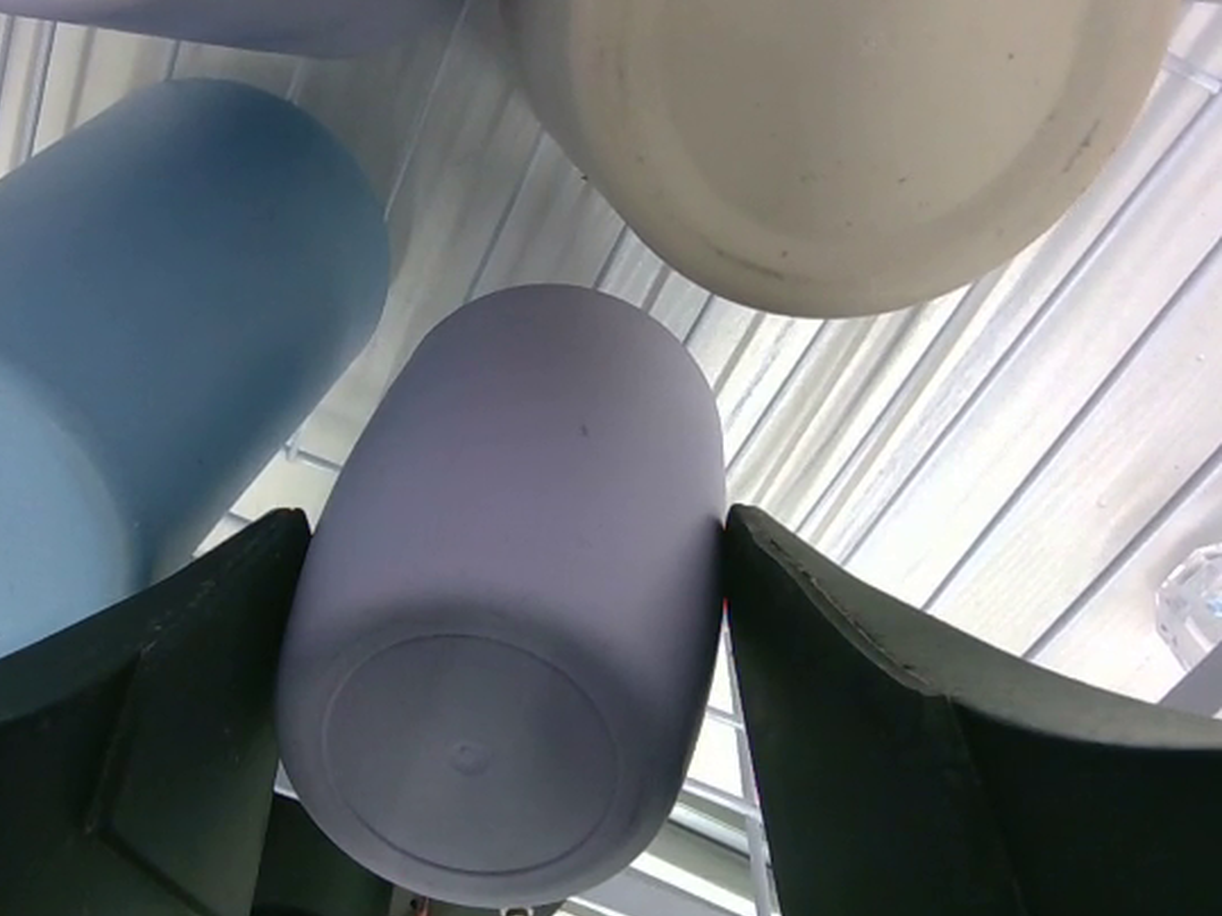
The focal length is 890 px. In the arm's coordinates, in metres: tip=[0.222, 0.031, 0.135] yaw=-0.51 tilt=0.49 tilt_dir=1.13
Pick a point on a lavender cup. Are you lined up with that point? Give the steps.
Lavender cup: pixel (508, 597)
Spot straight below the gripper: (513, 530)
Offset right in the picture ≈ 0.002 m
Offset up in the picture ≈ 0.017 m (measured parallel to the ground, though from here the point appears below the landing spot)
Picture right, in the arm's axes = (cos(yaw), sin(yaw)) = (cos(-0.51), sin(-0.51)) = (0.873, -0.488)
Picture up, in the arm's axes = (-sin(yaw), cos(yaw)) = (0.488, 0.873)
Move = offset right * picture right + offset up * picture up = 0.002 * (0.873, -0.488) + 0.017 * (0.488, 0.873) = (0.010, 0.014) m
Goal = tip + move = (0.222, 0.031) + (0.010, 0.014) = (0.232, 0.045) m
Length of the move = sqrt(0.010^2 + 0.014^2) = 0.017 m
Lined up (within 0.02 m)? 0.017 < 0.02, so yes
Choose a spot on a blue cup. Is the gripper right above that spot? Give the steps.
Blue cup: pixel (66, 438)
Spot straight below the gripper: (513, 530)
Offset right in the picture ≈ -0.056 m
Offset up in the picture ≈ 0.028 m
Picture right, in the arm's axes = (cos(yaw), sin(yaw)) = (cos(-0.51), sin(-0.51)) = (0.873, -0.488)
Picture up, in the arm's axes = (-sin(yaw), cos(yaw)) = (0.488, 0.873)
Move = offset right * picture right + offset up * picture up = -0.056 * (0.873, -0.488) + 0.028 * (0.488, 0.873) = (-0.035, 0.052) m
Goal = tip + move = (0.222, 0.031) + (-0.035, 0.052) = (0.187, 0.083) m
Length of the move = sqrt((-0.035)^2 + 0.052^2) = 0.063 m
Lined up (within 0.02 m)? 0.063 >= 0.02, so no
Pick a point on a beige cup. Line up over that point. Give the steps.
Beige cup: pixel (837, 75)
Spot straight below the gripper: (513, 530)
Offset right in the picture ≈ 0.035 m
Offset up in the picture ≈ 0.072 m
Picture right, in the arm's axes = (cos(yaw), sin(yaw)) = (cos(-0.51), sin(-0.51)) = (0.873, -0.488)
Picture up, in the arm's axes = (-sin(yaw), cos(yaw)) = (0.488, 0.873)
Move = offset right * picture right + offset up * picture up = 0.035 * (0.873, -0.488) + 0.072 * (0.488, 0.873) = (0.066, 0.046) m
Goal = tip + move = (0.222, 0.031) + (0.066, 0.046) = (0.288, 0.077) m
Length of the move = sqrt(0.066^2 + 0.046^2) = 0.080 m
Lined up to begin with (within 0.02 m)? 0.080 >= 0.02, so no
